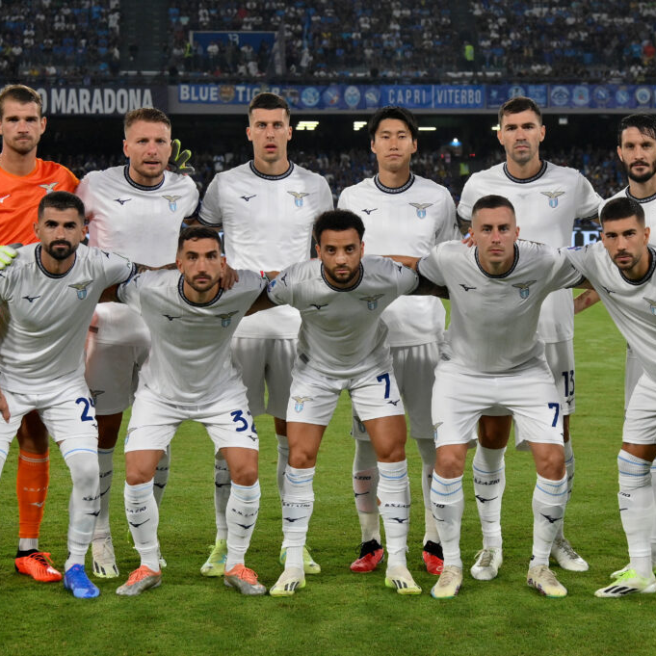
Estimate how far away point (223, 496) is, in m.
6.00
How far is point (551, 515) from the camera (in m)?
5.62
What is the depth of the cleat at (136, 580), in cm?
574.0
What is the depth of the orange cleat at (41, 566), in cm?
600.3
